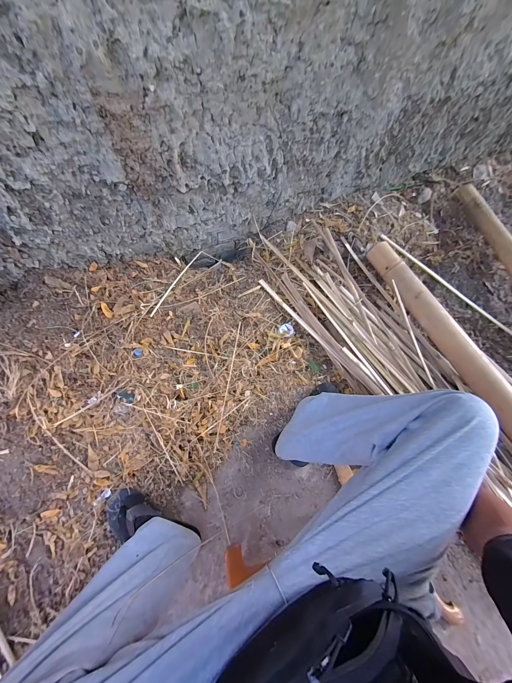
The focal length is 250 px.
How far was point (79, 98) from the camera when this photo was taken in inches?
19.78

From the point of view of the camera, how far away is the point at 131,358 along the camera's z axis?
78.2cm

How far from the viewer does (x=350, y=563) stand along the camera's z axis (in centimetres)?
37.1

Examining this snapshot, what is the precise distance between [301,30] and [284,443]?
37.02 inches

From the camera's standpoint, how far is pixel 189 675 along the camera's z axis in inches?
12.06

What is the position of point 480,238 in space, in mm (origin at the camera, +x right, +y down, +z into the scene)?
(909, -418, 1023)

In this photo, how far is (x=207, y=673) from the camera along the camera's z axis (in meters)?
0.31

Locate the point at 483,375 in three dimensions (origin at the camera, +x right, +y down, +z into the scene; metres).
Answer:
(0.661, 0.098, 0.734)

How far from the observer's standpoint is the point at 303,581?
36.0 centimetres

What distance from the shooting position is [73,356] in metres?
0.76

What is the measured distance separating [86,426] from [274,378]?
56.7 centimetres

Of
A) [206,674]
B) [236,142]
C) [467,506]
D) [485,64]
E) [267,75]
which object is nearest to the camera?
[206,674]

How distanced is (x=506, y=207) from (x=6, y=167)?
1777mm

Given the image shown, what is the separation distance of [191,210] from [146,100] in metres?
0.29

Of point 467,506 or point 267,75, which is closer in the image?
point 467,506

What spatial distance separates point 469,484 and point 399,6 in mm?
973

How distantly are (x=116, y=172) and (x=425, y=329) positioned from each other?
3.308ft

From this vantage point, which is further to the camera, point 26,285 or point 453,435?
point 26,285

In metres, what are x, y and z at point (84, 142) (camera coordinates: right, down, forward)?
(-0.386, -0.446, 0.567)

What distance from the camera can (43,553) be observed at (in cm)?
63.4

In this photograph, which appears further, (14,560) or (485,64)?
(485,64)

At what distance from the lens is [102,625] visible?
410 mm

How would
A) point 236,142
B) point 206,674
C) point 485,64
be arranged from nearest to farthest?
point 206,674
point 236,142
point 485,64
